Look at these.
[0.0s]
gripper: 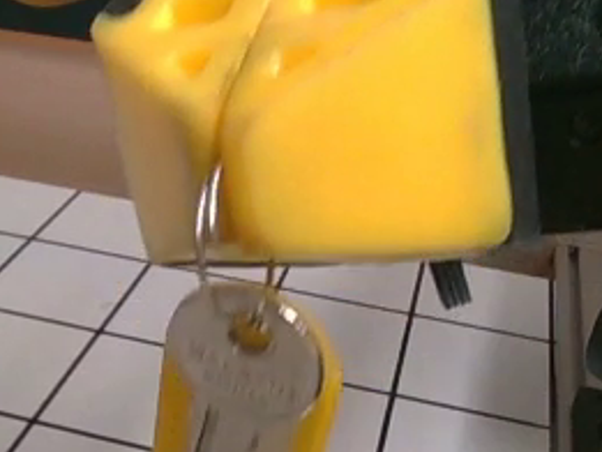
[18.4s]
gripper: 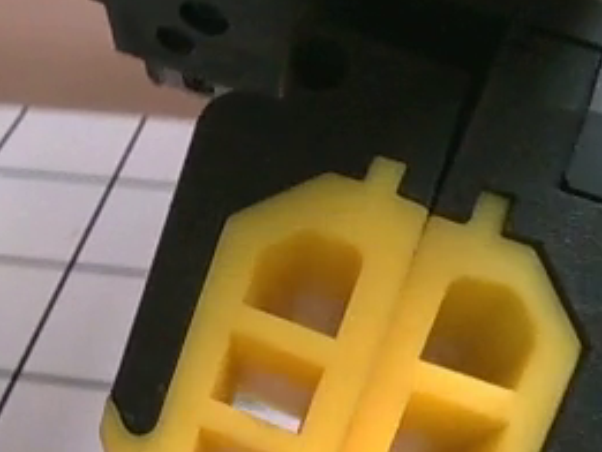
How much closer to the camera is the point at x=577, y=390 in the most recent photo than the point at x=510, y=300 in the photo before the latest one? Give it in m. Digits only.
0.600

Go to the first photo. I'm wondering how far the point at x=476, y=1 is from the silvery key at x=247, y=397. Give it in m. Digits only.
0.050

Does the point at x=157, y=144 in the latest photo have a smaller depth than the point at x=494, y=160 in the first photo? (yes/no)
No

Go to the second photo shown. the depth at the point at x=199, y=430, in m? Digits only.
0.097

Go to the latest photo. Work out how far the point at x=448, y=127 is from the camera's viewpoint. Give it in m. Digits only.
0.101

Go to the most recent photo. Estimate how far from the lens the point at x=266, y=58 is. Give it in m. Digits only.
0.124

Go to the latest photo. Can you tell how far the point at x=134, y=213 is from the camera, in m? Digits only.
0.631

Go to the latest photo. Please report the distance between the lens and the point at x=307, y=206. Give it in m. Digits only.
0.098

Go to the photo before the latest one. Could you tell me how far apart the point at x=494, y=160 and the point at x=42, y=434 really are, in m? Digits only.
0.455

